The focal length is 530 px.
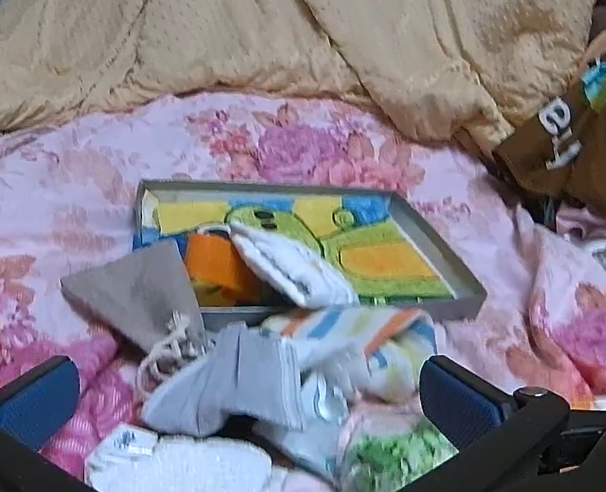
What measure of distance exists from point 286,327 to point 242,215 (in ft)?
0.855

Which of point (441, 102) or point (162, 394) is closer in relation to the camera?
point (162, 394)

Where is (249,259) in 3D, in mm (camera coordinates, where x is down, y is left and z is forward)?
(12, 45, 445)

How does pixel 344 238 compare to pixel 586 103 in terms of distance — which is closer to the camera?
pixel 344 238

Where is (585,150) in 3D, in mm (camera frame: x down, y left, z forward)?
(-131, -403, 667)

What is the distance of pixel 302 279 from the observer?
1.410ft

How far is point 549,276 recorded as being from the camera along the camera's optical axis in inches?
21.60

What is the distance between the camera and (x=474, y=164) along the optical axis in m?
0.806

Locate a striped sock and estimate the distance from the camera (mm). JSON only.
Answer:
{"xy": [357, 341], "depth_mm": 398}

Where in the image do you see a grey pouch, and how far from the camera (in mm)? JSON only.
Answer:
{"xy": [138, 291], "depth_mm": 414}

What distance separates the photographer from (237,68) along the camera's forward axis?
78.5 centimetres

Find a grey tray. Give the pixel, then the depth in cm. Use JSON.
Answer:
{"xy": [449, 263], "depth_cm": 61.1}

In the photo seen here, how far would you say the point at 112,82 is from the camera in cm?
77.0

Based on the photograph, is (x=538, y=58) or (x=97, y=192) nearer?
(x=97, y=192)

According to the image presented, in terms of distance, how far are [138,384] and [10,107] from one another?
51.2 centimetres

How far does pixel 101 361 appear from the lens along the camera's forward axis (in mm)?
354

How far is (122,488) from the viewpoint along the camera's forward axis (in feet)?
0.783

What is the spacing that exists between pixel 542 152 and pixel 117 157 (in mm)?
607

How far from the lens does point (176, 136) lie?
2.352ft

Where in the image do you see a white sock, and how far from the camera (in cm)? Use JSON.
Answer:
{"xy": [293, 270], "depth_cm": 43.8}

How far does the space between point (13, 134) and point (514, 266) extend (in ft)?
2.150

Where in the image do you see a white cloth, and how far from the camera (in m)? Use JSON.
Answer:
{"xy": [187, 468], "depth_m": 0.261}

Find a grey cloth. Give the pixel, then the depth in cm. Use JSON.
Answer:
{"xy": [237, 383], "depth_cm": 29.8}
